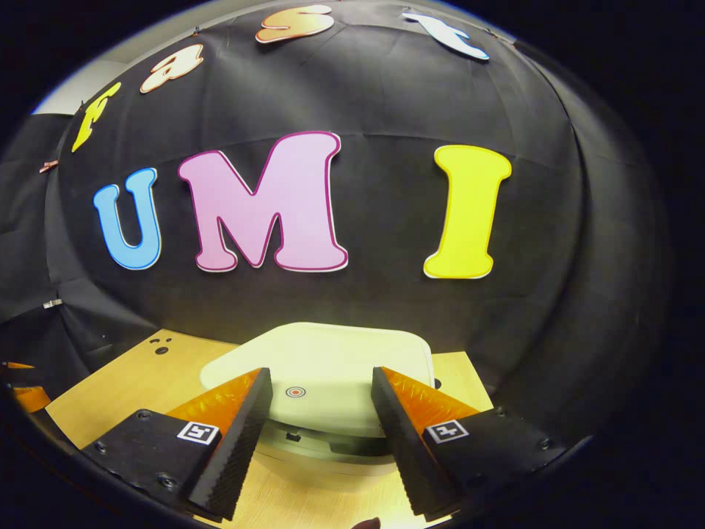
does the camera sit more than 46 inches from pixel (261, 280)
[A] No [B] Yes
[A]
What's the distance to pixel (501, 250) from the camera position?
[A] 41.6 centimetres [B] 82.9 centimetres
[A]
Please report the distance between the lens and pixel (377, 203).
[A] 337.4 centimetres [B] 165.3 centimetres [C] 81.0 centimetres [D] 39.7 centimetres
[D]
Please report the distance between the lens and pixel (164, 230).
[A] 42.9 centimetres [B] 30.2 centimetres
[A]
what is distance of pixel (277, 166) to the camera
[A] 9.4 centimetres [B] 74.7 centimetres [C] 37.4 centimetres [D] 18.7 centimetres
[C]
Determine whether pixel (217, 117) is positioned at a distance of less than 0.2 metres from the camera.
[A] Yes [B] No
[B]
